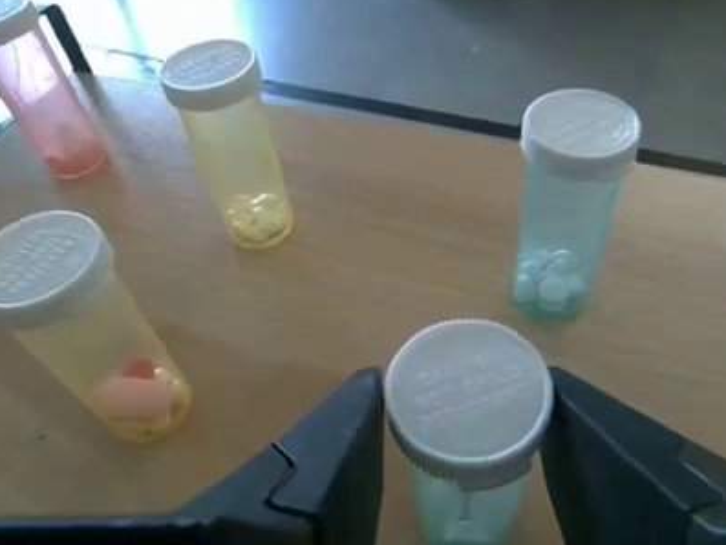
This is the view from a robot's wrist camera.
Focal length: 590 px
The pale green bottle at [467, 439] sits 23 mm from the gripper's fingertips.
